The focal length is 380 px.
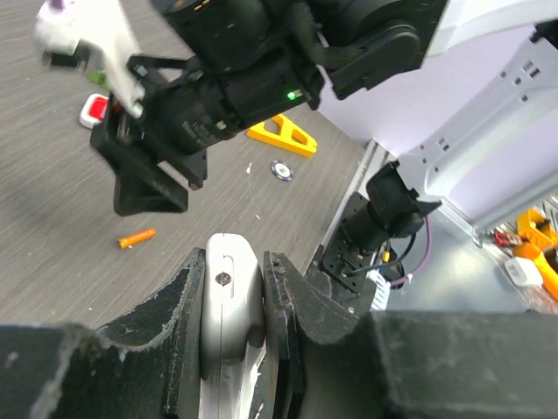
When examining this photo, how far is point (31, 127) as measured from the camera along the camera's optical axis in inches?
16.41

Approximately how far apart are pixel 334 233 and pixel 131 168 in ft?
1.230

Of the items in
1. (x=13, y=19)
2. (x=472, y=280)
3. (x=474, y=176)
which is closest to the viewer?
(x=13, y=19)

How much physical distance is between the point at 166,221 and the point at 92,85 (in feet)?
0.757

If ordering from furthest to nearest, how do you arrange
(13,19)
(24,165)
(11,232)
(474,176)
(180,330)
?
(474,176), (13,19), (24,165), (11,232), (180,330)

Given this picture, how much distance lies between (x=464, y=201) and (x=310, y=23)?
28.43 inches

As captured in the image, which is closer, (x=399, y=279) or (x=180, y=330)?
(x=180, y=330)

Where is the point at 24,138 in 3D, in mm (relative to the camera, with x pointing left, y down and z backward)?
(289, -81, -404)

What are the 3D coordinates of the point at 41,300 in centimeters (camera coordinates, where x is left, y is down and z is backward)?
(21.6, 8.3, -32.5)

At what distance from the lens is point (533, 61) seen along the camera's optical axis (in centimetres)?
37.6

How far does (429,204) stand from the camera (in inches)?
19.58

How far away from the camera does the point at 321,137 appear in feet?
2.420

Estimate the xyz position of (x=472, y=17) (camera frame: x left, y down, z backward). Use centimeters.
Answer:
(-12.3, -12.2, -25.0)

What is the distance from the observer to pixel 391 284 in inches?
23.34

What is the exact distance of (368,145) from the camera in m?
0.815

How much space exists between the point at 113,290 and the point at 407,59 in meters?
0.326

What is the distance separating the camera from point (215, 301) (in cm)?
11.4

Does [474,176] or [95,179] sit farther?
[474,176]

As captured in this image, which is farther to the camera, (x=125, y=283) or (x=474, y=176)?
(x=474, y=176)

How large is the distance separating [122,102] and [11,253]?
0.204 meters

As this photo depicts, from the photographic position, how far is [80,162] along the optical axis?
0.426 metres

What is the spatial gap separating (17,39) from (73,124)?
0.160 m

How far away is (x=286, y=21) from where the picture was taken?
0.704 ft
